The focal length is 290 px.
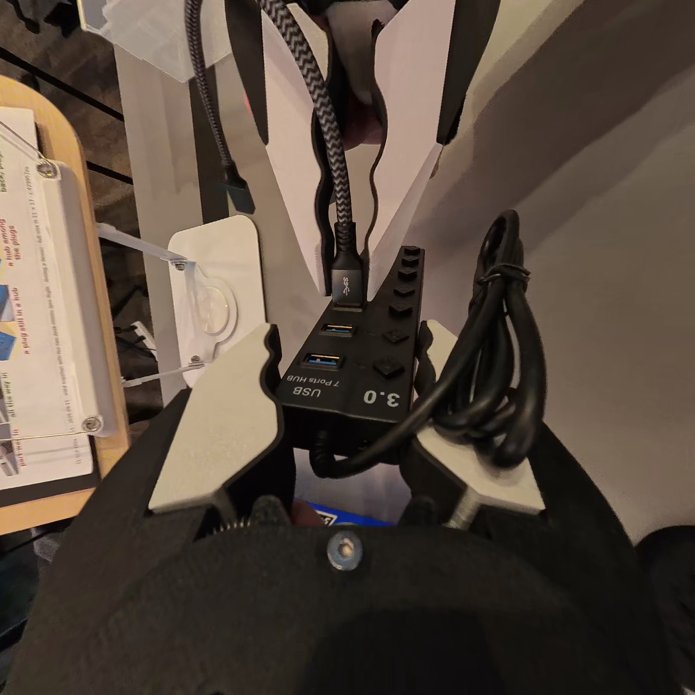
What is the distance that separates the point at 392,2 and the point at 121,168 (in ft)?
7.344

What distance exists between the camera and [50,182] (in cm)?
20.9

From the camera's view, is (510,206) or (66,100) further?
(66,100)

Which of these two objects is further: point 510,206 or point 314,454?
point 510,206

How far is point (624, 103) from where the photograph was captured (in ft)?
0.682

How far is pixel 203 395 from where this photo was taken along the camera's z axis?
0.086m

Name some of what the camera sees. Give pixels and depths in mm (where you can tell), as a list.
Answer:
- black hub (361, 353): 109 mm
- braided cable (331, 123)
- grey table (602, 262): 223 mm

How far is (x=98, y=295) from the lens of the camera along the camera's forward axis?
0.240 m

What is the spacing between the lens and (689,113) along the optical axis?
0.195m

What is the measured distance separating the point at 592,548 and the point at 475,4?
0.492 ft

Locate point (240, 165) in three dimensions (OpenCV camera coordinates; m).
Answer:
(-0.130, -0.221, 0.354)

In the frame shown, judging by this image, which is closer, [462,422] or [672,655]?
[462,422]

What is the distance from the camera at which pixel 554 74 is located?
222 millimetres

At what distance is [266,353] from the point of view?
0.103m

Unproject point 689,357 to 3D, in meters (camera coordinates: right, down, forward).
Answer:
(0.246, 0.007, 0.209)

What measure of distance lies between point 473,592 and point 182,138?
1.716 feet

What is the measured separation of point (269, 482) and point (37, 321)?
26.7cm

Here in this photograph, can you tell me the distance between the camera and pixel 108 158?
1.711 m
